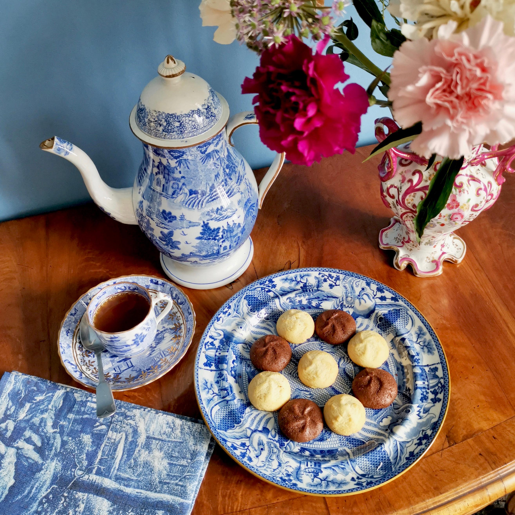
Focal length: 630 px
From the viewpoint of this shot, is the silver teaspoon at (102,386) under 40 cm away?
Nope.
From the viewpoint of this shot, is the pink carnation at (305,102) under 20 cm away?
Nope.
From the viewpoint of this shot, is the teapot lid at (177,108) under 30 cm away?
Nope.
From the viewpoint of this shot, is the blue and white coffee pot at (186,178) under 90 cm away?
Yep.
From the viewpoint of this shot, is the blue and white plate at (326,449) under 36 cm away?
Nope.
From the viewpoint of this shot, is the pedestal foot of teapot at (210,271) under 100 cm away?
Yep.
